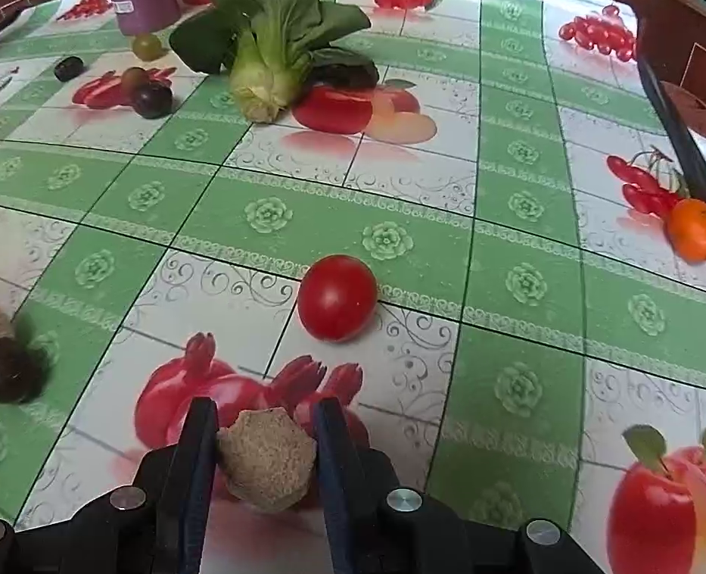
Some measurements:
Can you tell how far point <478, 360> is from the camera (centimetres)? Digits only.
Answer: 17.7
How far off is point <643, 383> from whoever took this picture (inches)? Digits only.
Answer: 6.8
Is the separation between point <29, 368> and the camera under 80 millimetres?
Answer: Nope
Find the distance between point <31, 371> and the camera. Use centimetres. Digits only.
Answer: 15.1
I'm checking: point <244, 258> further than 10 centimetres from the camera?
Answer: Yep
